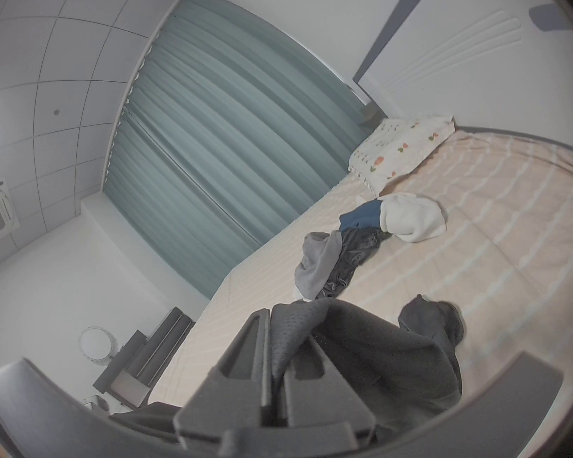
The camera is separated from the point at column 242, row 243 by 2.10 m.
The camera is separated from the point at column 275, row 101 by 1.34 m.
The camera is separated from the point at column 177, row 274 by 2.64 m.
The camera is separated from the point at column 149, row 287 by 2.30 m.
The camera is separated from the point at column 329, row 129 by 1.40 m.
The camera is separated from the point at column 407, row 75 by 0.48 m.
